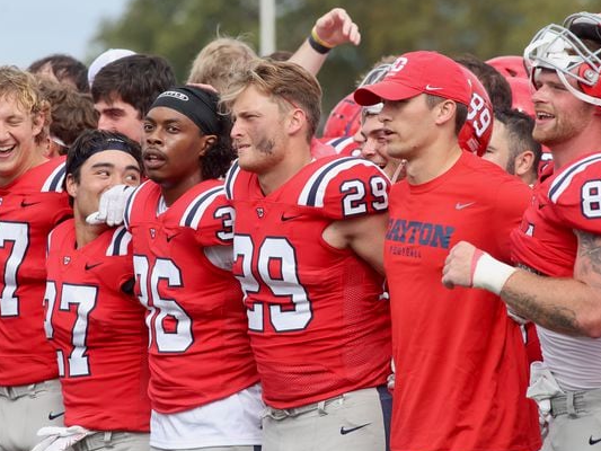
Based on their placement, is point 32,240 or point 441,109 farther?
point 32,240

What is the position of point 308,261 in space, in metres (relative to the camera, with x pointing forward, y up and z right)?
(9.85, -0.13, 0.03)

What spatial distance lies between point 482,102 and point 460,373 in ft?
4.49

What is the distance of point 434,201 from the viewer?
9333 mm

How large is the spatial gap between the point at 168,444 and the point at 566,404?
2208 millimetres

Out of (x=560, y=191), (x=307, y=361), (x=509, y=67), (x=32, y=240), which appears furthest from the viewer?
(x=509, y=67)

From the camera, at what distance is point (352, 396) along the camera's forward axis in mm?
9891

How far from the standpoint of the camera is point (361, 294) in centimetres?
998

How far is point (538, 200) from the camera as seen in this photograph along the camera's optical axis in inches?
343

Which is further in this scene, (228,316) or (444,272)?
(228,316)

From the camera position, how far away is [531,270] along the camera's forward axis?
345 inches

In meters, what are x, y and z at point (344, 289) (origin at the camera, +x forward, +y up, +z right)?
(9.94, -0.23, 0.16)

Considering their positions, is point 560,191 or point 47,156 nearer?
point 560,191

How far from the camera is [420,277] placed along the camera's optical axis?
924 cm

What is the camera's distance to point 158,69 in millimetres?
13286

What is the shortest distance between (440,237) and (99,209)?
8.18 feet

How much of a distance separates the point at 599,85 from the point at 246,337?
234cm

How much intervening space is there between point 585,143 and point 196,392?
7.42ft

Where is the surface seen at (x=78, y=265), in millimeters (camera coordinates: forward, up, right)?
(11288, -164, -911)

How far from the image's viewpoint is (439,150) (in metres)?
9.48

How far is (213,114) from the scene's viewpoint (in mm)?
11053

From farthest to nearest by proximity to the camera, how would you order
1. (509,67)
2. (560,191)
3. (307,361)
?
(509,67) > (307,361) > (560,191)

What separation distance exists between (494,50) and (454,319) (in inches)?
2252
